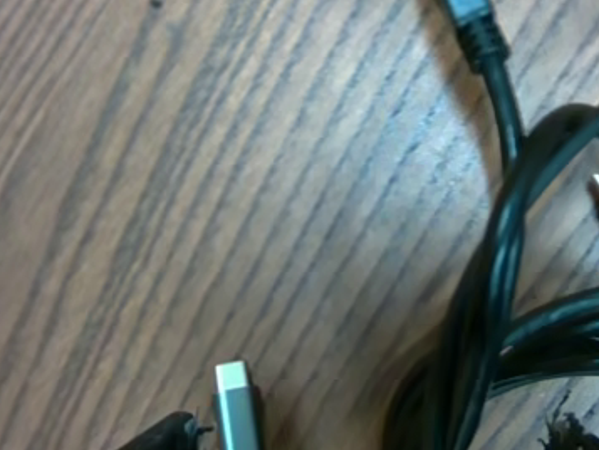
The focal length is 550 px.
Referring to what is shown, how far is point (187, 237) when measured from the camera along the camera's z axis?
15.5 centimetres

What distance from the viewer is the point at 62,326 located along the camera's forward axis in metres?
0.165

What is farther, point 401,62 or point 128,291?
point 128,291

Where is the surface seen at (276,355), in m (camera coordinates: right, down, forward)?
(-0.006, 0.035, 0.146)

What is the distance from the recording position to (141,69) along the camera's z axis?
6.32 inches

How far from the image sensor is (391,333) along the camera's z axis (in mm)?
137

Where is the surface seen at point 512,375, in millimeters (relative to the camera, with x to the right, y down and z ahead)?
(45, 32, 110)

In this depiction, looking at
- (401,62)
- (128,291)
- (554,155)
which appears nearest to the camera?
(554,155)

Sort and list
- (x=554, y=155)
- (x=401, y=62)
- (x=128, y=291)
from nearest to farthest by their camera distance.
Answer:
(x=554, y=155)
(x=401, y=62)
(x=128, y=291)

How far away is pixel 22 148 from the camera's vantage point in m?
0.171

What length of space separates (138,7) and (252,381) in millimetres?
108

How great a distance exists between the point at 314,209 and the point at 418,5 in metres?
0.058

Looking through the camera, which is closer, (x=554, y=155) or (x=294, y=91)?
(x=554, y=155)

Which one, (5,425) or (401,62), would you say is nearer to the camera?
(401,62)

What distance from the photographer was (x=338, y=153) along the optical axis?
0.469ft

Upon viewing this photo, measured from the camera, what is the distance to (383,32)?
5.54 inches

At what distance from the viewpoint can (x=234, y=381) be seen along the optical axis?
14.5cm

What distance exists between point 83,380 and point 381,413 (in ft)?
0.281

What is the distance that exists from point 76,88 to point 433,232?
10.9cm

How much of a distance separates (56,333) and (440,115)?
0.123 metres

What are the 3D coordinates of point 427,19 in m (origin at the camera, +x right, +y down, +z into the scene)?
(0.033, -0.052, 0.138)

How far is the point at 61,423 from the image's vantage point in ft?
0.538

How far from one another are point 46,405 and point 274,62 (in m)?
0.116
